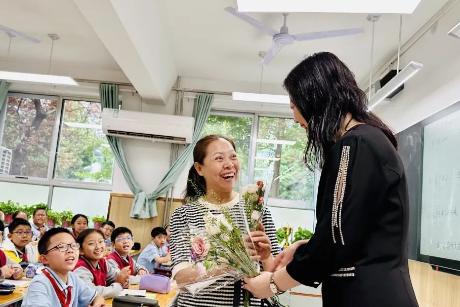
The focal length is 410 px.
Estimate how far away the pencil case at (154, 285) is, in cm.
339.1
